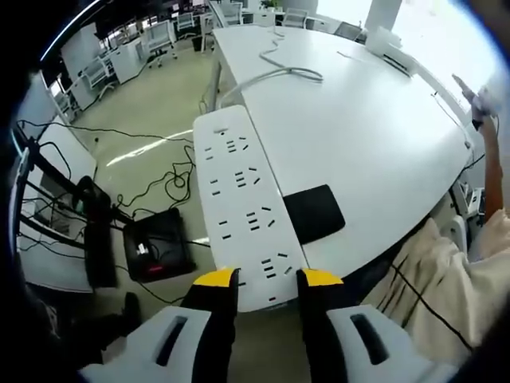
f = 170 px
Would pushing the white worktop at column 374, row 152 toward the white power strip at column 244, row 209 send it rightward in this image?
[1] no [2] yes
1
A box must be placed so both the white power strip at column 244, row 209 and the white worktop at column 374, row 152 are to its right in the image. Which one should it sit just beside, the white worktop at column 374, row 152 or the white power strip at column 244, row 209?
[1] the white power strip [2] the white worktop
1
